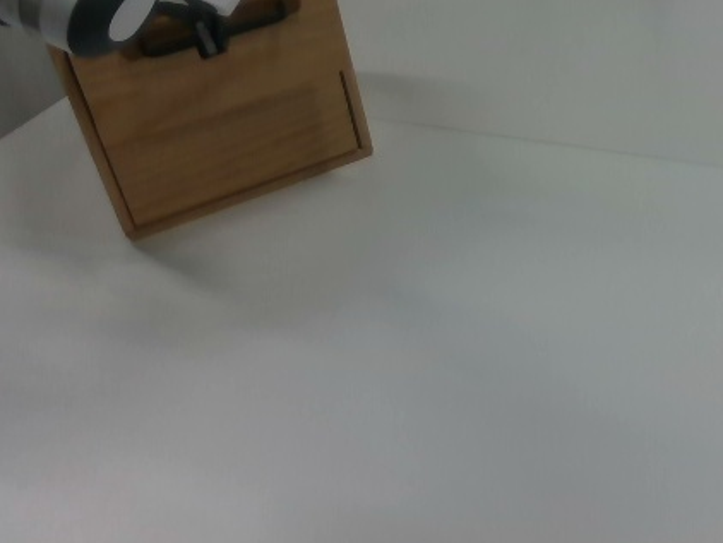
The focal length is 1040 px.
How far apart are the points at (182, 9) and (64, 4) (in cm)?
19.3
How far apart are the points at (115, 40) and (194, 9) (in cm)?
16.4
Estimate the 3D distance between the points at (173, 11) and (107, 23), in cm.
17.5
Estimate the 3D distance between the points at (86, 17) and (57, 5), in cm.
2.4
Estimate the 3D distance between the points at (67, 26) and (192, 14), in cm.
20.3
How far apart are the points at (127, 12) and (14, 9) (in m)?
0.088
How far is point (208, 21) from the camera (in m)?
1.061
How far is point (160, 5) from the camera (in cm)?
101.9
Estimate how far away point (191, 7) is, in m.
1.026
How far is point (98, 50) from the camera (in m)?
0.880
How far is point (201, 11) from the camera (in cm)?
104.2
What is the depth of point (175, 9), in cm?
102.1
